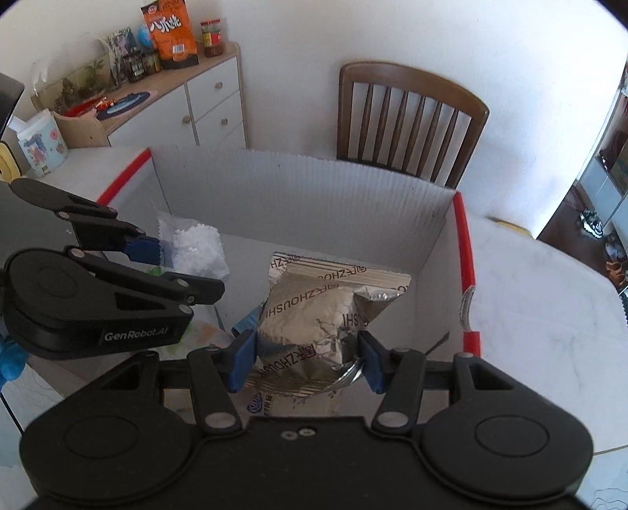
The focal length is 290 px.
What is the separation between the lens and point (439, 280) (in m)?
0.208

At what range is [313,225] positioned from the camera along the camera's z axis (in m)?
0.267

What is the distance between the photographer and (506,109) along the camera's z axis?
2.209 feet

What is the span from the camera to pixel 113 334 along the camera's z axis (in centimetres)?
8.6

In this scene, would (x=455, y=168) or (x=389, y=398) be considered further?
(x=455, y=168)

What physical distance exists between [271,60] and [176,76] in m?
0.338

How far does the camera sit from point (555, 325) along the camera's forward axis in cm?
24.6

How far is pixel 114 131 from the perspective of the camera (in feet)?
1.502

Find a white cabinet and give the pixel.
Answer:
(196, 102)

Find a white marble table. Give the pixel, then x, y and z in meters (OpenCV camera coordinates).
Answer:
(529, 294), at (0.261, 0.031, 0.271)

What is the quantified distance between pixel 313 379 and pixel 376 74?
87.4 centimetres

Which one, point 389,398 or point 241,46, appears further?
point 241,46

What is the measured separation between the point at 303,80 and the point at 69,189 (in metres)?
0.783

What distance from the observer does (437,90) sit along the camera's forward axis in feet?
2.201

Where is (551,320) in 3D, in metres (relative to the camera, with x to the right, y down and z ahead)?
(0.286, 0.061, 0.251)

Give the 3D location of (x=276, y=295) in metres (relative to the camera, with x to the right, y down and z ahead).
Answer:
(-0.017, 0.014, 0.154)

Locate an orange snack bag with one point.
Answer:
(172,31)

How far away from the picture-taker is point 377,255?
277 mm

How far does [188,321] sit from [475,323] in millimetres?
256

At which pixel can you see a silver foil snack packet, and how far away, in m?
(318, 314), 0.135 m

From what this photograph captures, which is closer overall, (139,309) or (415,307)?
(139,309)
